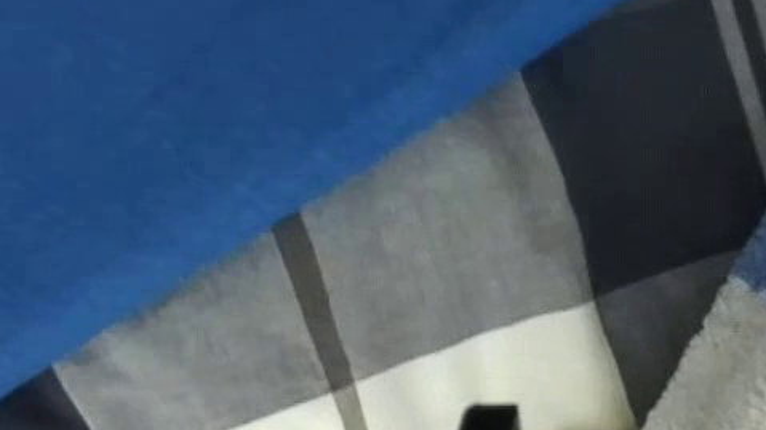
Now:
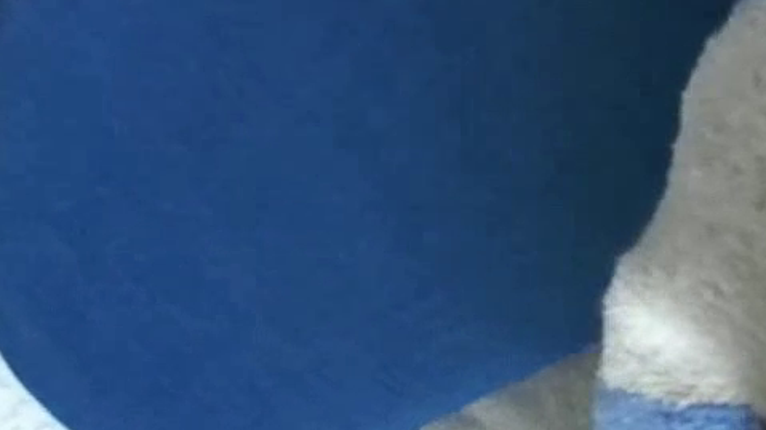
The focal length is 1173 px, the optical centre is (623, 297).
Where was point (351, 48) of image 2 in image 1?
out of view
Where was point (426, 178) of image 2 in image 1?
[40, 91]
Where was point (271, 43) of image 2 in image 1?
out of view
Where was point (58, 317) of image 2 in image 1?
out of view
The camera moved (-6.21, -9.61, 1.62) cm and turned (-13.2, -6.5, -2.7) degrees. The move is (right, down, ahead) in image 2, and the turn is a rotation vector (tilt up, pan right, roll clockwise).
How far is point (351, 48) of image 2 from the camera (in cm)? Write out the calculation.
Match in image 1: out of view, so can't triangulate
Depth: about 26.2 cm
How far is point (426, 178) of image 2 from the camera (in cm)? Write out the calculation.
Match in image 1: (40, 91)
Lens distortion: small
Without the rotation = (40, 91) rotated by (13.2, 6.5, 2.7) degrees = (180, -212)
Disparity in y = -212 - 178 = -390 px
Pixels from centre = -212 - 297 = -509 px
Depth = (focal length * move down - pixels from centre * move ahead) / disparity = (1173 * (-9.61) - (-509) * 1.62) / (-390) = (-11272.53 - (-824.58)) / (-390) = -10447.95 / (-390) = 26.8 cm
